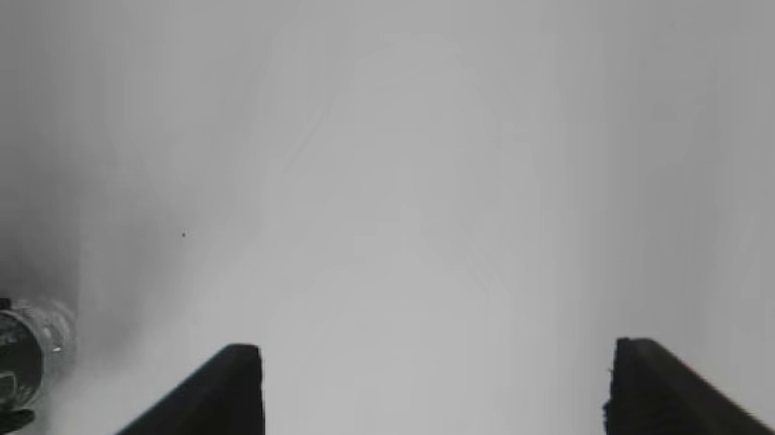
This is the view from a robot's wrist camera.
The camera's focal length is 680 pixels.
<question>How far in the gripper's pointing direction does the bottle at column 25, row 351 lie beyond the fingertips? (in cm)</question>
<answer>About 21.1 cm.</answer>
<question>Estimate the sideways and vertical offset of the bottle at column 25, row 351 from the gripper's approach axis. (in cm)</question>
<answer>Left: 21.4 cm, down: 12.4 cm.</answer>
